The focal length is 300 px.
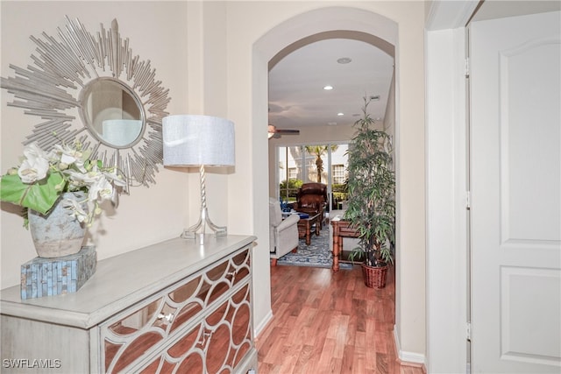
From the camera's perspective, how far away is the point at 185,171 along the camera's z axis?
6.79 ft

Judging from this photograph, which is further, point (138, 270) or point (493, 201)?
point (493, 201)

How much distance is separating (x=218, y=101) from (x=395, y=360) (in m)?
2.23

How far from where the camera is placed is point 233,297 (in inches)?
64.3

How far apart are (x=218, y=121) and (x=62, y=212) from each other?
2.88 feet

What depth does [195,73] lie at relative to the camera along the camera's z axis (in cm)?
207

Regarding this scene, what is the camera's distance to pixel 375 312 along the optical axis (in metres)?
2.87

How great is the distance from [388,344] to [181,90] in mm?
2382

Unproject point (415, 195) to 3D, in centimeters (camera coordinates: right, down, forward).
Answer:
(90, 6, 201)

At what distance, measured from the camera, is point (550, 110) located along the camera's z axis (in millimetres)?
1654

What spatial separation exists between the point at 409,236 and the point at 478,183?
52 cm

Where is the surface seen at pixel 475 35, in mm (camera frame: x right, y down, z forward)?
(1136, -883, 1763)

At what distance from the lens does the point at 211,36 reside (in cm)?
219

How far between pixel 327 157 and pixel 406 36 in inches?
290

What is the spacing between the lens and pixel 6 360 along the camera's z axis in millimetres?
938

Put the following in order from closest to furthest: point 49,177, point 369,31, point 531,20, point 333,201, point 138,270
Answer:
point 49,177, point 138,270, point 531,20, point 369,31, point 333,201

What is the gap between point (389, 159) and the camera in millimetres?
3436

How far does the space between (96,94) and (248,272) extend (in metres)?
1.23

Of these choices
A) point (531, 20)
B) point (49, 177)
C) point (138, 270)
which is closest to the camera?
point (49, 177)

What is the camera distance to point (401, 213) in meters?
2.07

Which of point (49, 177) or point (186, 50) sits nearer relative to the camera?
point (49, 177)

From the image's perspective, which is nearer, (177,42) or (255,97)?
(177,42)

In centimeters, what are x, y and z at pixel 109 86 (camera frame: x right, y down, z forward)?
(-83, -49, 147)
